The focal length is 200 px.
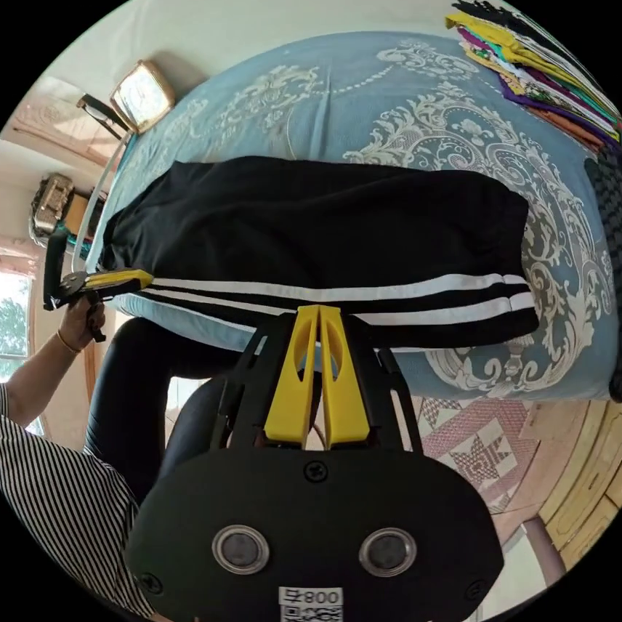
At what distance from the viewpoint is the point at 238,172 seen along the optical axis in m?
0.265

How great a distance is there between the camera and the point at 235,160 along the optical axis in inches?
10.34

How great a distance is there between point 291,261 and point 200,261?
0.156 m

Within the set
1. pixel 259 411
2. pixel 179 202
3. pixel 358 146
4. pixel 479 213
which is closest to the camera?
pixel 259 411

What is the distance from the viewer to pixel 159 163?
45.8 cm

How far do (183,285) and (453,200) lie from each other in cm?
38.6

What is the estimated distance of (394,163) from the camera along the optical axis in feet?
0.692

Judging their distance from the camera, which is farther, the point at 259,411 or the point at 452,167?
the point at 452,167

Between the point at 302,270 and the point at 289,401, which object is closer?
the point at 289,401

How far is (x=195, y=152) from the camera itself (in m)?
0.376

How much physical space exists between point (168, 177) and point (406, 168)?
20.13 inches

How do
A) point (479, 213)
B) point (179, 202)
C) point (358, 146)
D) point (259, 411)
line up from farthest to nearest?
point (179, 202), point (358, 146), point (479, 213), point (259, 411)

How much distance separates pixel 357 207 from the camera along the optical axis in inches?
8.13

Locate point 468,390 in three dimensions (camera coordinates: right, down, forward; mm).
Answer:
(173, 87, 175)

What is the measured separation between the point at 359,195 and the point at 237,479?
9.66 inches

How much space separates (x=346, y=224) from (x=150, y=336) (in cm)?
47.8

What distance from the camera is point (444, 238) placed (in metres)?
0.174

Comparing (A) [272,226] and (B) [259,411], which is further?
(A) [272,226]

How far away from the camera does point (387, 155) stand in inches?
8.45

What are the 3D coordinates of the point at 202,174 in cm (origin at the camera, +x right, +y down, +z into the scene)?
(-20.8, -25.9, 30.7)

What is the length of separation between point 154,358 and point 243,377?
1.525 ft

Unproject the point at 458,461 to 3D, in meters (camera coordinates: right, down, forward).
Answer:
(0.624, 0.632, 0.578)

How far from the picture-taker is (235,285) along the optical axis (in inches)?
9.99
